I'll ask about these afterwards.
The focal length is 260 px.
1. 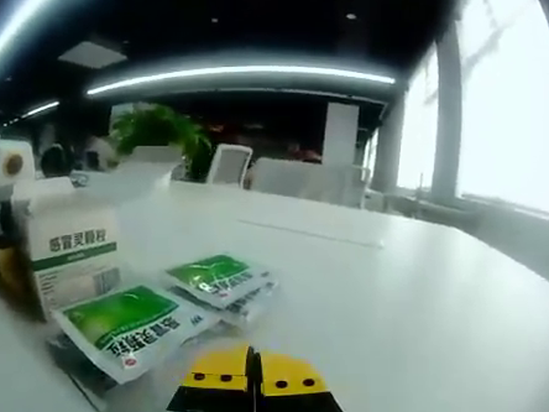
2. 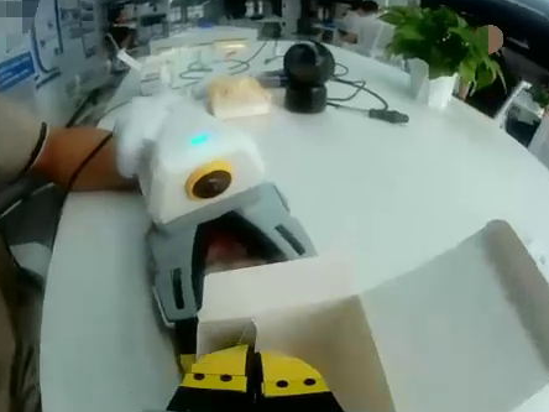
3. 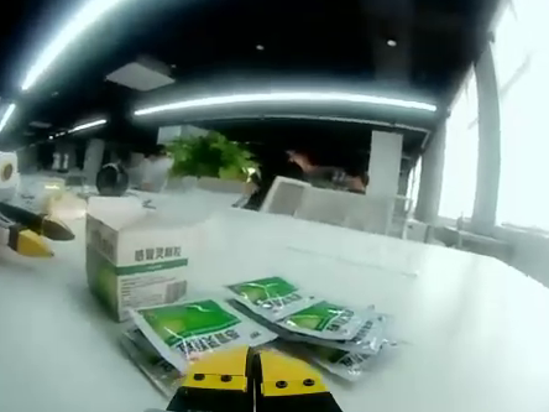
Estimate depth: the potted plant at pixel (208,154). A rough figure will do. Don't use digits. Ninety-one centimetres
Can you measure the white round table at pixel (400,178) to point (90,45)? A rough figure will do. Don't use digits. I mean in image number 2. Three hundred seventy-two centimetres
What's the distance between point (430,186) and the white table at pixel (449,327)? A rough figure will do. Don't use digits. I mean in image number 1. Two hundred sixty-eight centimetres
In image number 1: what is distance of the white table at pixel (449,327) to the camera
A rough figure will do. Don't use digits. Eighteen centimetres
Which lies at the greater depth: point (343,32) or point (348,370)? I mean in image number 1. Point (343,32)
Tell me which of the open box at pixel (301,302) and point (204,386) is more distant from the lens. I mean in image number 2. The open box at pixel (301,302)
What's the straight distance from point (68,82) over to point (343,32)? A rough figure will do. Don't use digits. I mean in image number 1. Four hundred forty-eight centimetres
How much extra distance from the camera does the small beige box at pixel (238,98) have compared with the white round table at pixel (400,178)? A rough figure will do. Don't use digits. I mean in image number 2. Ten centimetres
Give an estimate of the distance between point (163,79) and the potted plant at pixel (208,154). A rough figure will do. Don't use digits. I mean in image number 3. Three hundred forty-two centimetres
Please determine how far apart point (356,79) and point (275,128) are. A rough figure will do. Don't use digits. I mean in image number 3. One hundred ninety-two centimetres
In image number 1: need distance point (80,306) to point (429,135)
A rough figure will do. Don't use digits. Three hundred thirty-seven centimetres
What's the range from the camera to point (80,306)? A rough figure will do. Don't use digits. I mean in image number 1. Eleven centimetres
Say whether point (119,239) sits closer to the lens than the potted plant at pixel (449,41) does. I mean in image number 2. Yes
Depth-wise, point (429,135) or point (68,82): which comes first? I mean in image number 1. Point (429,135)
